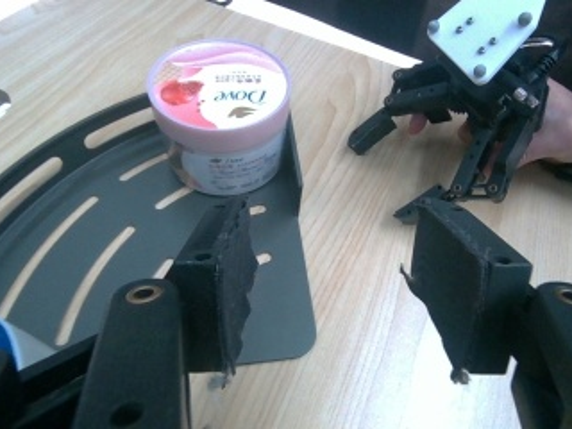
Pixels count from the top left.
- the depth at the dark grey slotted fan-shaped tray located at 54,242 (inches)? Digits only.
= 10.6
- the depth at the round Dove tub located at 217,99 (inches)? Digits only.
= 10.0
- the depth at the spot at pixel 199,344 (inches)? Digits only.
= 3.1
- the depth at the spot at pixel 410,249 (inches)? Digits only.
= 11.1
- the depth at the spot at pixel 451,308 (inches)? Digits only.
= 3.4
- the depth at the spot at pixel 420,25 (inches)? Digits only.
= 43.7
